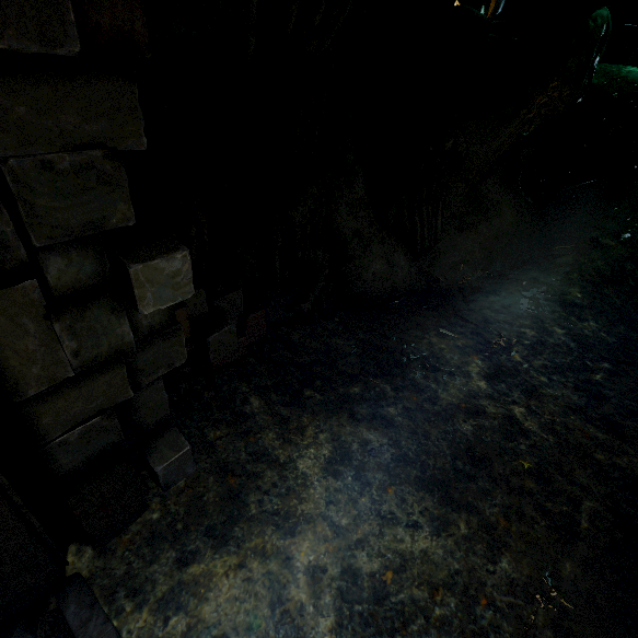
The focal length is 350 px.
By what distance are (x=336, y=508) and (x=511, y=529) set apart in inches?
55.5

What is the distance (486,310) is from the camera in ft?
20.6

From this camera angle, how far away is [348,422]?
12.0 ft

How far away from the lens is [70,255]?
5.60ft

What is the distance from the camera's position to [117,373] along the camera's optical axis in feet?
7.24

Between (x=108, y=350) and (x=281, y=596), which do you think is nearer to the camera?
(x=108, y=350)

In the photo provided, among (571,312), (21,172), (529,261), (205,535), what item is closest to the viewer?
(21,172)

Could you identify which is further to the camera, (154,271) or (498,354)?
(498,354)

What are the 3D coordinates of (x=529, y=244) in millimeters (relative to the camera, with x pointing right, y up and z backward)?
(4888, 1715, -8354)

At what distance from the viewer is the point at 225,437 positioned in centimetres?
320

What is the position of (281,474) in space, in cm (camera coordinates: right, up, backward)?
(-33, -139, -307)

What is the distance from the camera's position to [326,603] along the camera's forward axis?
2290mm

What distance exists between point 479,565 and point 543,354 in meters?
3.49

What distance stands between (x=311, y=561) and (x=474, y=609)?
1131 mm

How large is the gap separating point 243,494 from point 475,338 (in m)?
4.12

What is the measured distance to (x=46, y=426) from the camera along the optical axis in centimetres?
197

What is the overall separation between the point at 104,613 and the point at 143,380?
144 cm

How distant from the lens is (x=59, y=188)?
153 centimetres

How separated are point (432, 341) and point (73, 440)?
173 inches

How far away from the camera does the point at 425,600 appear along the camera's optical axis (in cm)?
235

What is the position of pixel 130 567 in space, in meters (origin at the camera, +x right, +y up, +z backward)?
(-1.30, -1.72, -2.33)

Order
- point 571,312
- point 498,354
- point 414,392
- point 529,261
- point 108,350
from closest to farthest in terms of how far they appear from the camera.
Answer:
1. point 108,350
2. point 414,392
3. point 498,354
4. point 571,312
5. point 529,261

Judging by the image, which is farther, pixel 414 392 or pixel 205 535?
pixel 414 392
